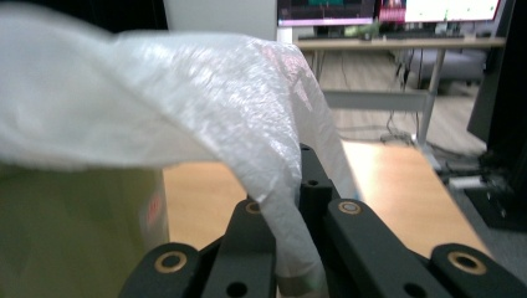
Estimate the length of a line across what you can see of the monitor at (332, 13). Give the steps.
True span ≈ 58.8 cm
Endpoints: (277, 13), (373, 13)
Span in the image = 373 − 277 = 96 px
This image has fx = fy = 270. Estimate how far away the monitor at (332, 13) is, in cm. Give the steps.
Distance from the camera = focal length × true span / span in the image = 270 × 58.8 / 96 = 165.4 cm
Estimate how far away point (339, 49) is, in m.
1.448
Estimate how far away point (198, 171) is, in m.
0.476
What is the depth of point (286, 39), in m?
2.007
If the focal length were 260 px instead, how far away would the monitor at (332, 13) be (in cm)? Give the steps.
Distance from the camera = focal length × true span / span in the image = 260 × 58.8 / 96 = 159.2 cm
